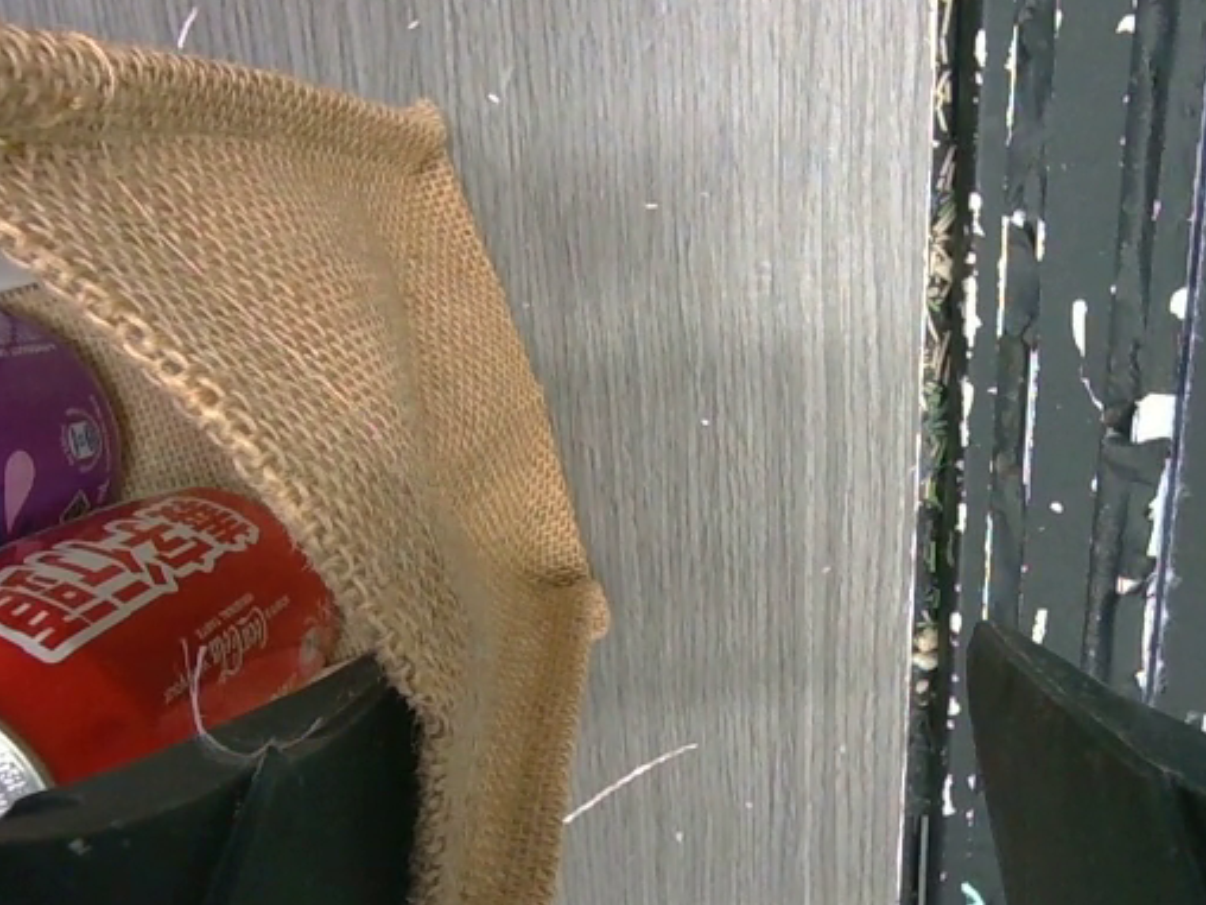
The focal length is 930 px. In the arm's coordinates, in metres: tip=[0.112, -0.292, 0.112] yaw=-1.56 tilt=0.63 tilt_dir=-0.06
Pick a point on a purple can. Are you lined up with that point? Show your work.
Purple can: pixel (51, 440)
Where the gripper would land if lowered straight down: (710, 493)
Gap right in the picture ≈ -0.142 m
Gap up in the picture ≈ 0.022 m
Picture right, in the arm's axes = (cos(yaw), sin(yaw)) = (cos(-1.56), sin(-1.56)) = (0.011, -1.000)
Picture up, in the arm's axes = (-sin(yaw), cos(yaw)) = (1.000, 0.011)
Move = gap right × picture right + gap up × picture up = -0.142 × (0.011, -1.000) + 0.022 × (1.000, 0.011) = (0.020, 0.142) m
Target = tip + move = (0.112, -0.292) + (0.020, 0.142) = (0.132, -0.150) m
Distance to move = √(0.020² + 0.142²) = 0.143 m
Lined up (within 0.02 m)? 0.143 ≥ 0.02, so no
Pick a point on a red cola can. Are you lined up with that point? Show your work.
Red cola can: pixel (146, 621)
Where the gripper would land if lowered straight down: (710, 493)
Gap right in the picture ≈ -0.102 m
Gap up in the picture ≈ -0.005 m
Picture right, in the arm's axes = (cos(yaw), sin(yaw)) = (cos(-1.56), sin(-1.56)) = (0.011, -1.000)
Picture up, in the arm's axes = (-sin(yaw), cos(yaw)) = (1.000, 0.011)
Move = gap right × picture right + gap up × picture up = -0.102 × (0.011, -1.000) + (-0.005) × (1.000, 0.011) = (-0.006, 0.102) m
Target = tip + move = (0.112, -0.292) + (-0.006, 0.102) = (0.106, -0.190) m
Distance to move = √((-0.006)² + 0.102²) = 0.102 m
Lined up (within 0.02 m)? 0.102 ≥ 0.02, so no
